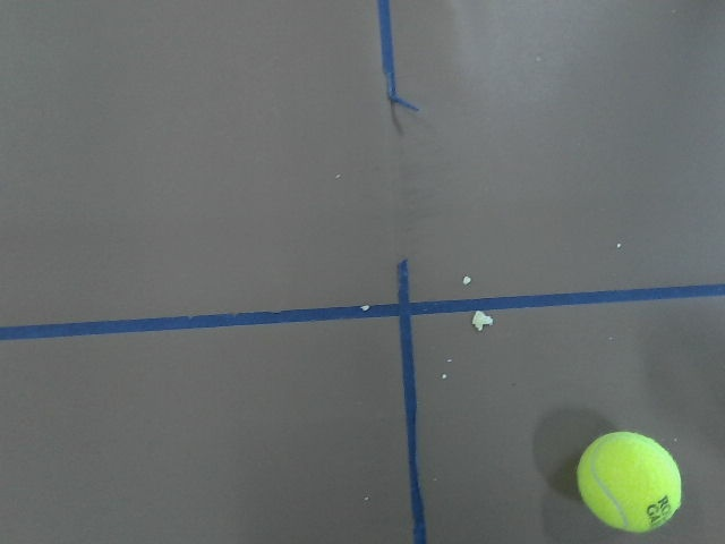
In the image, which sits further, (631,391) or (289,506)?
(631,391)

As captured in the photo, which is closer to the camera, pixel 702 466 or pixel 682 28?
pixel 702 466

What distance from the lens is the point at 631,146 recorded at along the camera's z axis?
1.500 ft

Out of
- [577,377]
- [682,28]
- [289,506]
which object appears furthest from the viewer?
[682,28]

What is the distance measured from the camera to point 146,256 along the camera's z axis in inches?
16.03

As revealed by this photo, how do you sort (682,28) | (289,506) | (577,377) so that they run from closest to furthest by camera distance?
(289,506) < (577,377) < (682,28)

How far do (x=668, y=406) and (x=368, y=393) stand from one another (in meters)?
0.248

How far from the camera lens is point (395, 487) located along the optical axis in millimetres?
402

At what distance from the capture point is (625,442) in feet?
1.241

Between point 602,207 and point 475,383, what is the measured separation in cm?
18.5

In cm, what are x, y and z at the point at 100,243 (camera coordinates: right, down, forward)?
(-20.2, -2.5, 40.5)

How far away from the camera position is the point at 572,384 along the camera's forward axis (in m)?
0.426

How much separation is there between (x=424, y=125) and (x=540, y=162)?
10.4 centimetres

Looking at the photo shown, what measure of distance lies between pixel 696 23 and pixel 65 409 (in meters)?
0.627

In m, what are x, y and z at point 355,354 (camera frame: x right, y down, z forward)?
(-0.006, 0.062, 0.412)

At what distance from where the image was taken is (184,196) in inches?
16.36

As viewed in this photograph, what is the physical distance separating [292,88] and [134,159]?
139 millimetres

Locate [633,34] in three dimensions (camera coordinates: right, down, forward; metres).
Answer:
(0.243, -0.216, 0.471)

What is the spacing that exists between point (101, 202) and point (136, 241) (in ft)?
0.137

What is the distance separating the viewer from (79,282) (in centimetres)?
40.0

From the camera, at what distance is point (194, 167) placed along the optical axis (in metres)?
0.419

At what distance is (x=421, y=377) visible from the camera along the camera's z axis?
0.415 m
